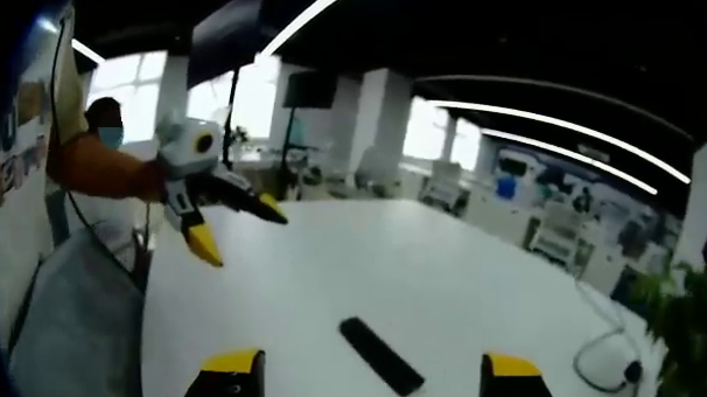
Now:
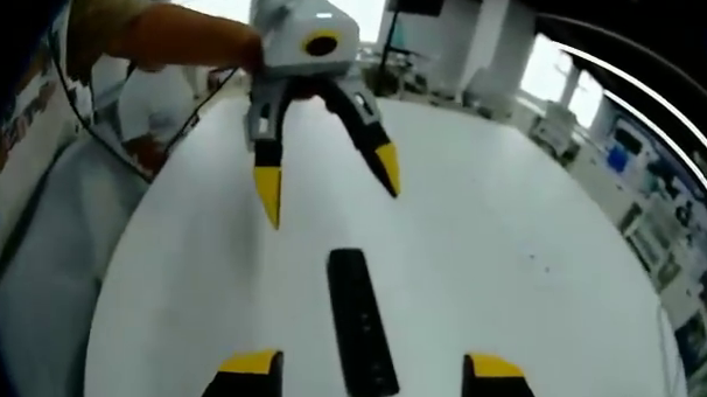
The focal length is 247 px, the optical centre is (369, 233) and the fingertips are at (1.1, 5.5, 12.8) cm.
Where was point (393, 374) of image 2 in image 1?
[415, 371]
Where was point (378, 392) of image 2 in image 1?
[413, 384]
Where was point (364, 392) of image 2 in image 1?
[405, 387]
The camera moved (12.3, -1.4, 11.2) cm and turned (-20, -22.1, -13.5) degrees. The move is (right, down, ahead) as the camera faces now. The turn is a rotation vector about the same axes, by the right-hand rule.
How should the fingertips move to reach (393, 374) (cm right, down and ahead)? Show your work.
Match in image 1: (415, 371)
Lens distortion: large, but it mostly cancels out here
Corrected for the turn = (415, 371) rotated by (20, 22.1, 13.5) degrees = (487, 301)
Shift in x = 487 - 393 = 94 px
Pixels from centre = 487 - 369 = 118 px
Depth = (focal length · move right - pixels from centre · move ahead) / shift = (247 · 12.3 - 118 · 11.2) / 94 = (3038.1 - 1321.6) / 94 = 1716.5 / 94 = 18.3 cm
Right of the camera ≈ 2.0 cm
Down from the camera ≈ 11.8 cm
Offset = (right, down, depth) - fingertips = (2.0, 11.8, 18.3) - (1.1, 5.5, 12.8) = (0.9, 6.3, 5.5) cm
Is that point where the fingertips would close? no
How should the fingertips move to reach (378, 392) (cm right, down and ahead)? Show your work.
Match in image 1: (413, 384)
Lens distortion: large, but it mostly cancels out here
Corrected for the turn = (413, 384) rotated by (20, 22.1, 13.5) degrees = (481, 310)
Shift in x = 481 - 378 = 103 px
Pixels from centre = 481 - 369 = 112 px
Depth = (focal length · move right - pixels from centre · move ahead) / shift = (247 · 12.3 - 112 · 11.2) / 103 = (3038.1 - 1254.4) / 103 = 1783.7 / 103 = 17.3 cm
Right of the camera ≈ 0.8 cm
Down from the camera ≈ 13.1 cm
Offset = (right, down, depth) - fingertips = (0.8, 13.1, 17.3) - (1.1, 5.5, 12.8) = (-0.3, 7.6, 4.5) cm
Is that point where the fingertips would close? no
